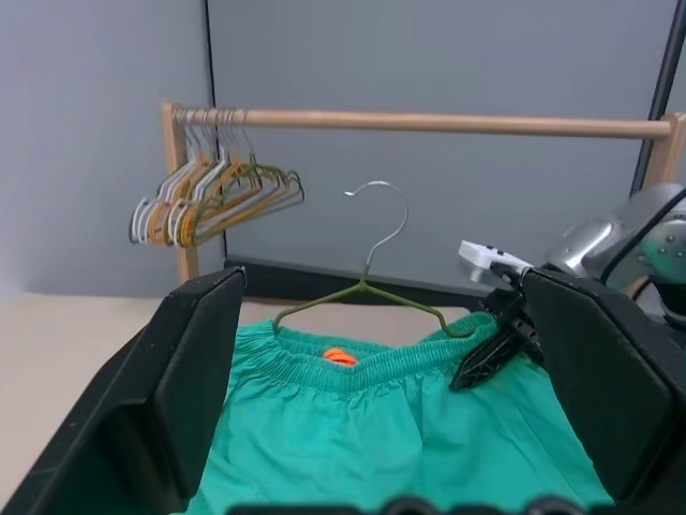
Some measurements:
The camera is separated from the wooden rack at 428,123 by 61.6 centimetres.
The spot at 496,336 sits 37.3 centimetres from the camera.
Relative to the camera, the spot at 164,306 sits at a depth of 7.6 centimetres.
